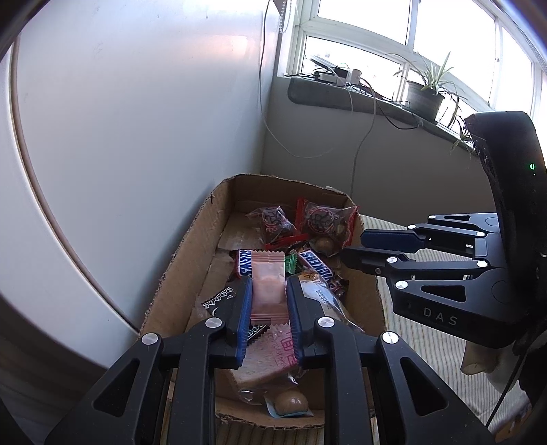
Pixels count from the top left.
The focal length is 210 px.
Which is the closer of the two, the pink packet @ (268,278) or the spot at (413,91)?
pink packet @ (268,278)
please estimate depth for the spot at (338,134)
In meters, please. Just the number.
0.573
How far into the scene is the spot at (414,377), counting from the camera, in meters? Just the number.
0.044
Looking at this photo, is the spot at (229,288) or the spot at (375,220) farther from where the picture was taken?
spot at (375,220)
